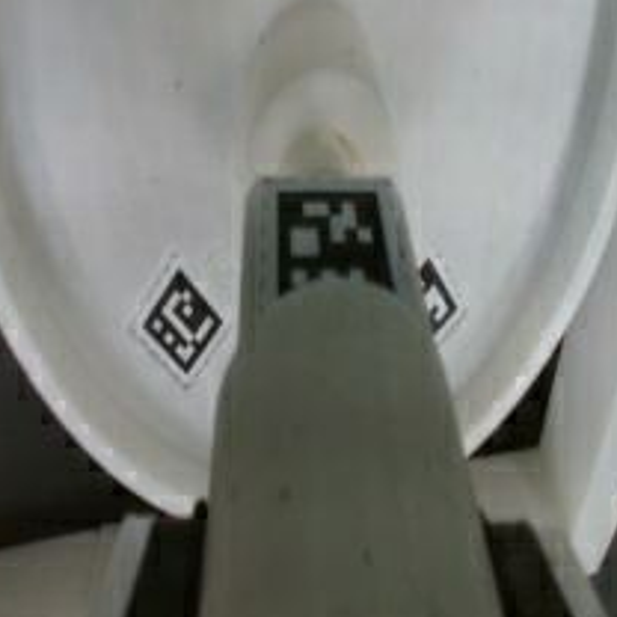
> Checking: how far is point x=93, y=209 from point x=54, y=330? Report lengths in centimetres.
3.0
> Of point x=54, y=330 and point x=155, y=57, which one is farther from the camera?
point x=54, y=330
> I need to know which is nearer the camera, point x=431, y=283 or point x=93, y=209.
point x=93, y=209
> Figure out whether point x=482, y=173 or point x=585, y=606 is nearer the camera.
point x=585, y=606
